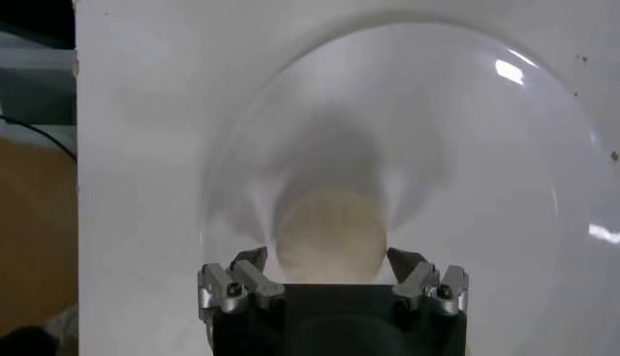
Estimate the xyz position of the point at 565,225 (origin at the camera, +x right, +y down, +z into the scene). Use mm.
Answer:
(203, 37, 253)

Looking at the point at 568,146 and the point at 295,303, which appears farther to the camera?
the point at 568,146

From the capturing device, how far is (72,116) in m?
0.737

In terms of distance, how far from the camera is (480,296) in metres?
0.258

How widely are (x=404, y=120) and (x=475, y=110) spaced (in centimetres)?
5.5

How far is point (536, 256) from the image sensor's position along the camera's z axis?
0.844 ft

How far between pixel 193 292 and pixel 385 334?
0.557 ft

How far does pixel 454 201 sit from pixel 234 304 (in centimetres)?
19.0

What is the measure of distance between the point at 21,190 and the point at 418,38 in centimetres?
119.2

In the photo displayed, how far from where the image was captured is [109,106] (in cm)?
23.5

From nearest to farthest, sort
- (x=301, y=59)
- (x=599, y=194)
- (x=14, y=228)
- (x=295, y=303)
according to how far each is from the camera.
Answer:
(x=295, y=303) < (x=301, y=59) < (x=599, y=194) < (x=14, y=228)

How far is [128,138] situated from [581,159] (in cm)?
34.7

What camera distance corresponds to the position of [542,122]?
24.1 centimetres

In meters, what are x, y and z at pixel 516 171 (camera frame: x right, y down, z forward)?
(0.162, -0.006, 0.252)

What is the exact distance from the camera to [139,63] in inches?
9.26

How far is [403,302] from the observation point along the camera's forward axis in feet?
0.491

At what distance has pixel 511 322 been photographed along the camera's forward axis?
0.850ft

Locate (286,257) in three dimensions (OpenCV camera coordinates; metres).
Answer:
(-0.021, 0.061, 0.246)

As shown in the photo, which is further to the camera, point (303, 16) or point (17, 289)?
point (17, 289)

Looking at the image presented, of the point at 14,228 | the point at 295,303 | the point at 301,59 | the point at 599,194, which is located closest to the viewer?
the point at 295,303

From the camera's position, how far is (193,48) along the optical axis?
0.779ft

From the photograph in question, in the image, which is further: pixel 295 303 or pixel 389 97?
pixel 389 97

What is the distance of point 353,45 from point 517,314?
0.252 m
